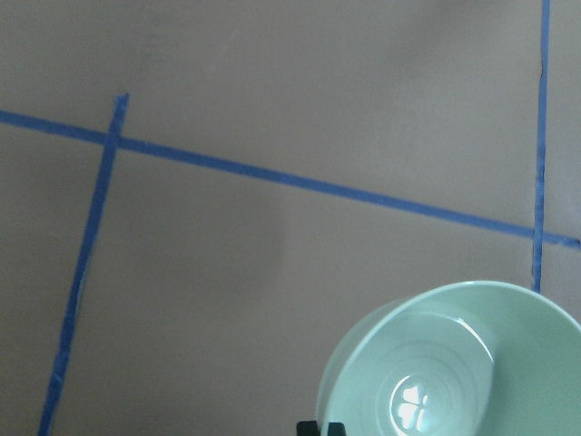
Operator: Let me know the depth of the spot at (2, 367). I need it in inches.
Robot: Its depth is about 11.8 inches.
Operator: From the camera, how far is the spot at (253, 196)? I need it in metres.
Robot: Its depth is about 0.355 metres.
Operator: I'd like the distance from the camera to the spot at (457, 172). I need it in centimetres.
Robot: Roughly 40.0 centimetres.
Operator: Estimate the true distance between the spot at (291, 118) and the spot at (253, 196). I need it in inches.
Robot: Looks like 3.1 inches.
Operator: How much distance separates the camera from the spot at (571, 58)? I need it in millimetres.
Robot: Close to 448 millimetres.
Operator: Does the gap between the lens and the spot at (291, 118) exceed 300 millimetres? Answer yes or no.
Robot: yes
